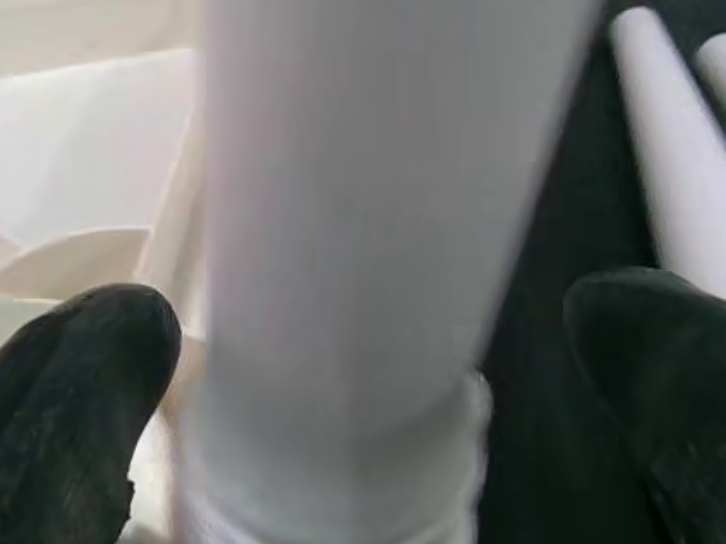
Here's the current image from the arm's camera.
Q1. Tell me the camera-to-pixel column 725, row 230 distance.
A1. 178 mm

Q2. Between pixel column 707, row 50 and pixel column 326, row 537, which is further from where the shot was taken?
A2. Pixel column 707, row 50

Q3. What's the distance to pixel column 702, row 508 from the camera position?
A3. 72 mm

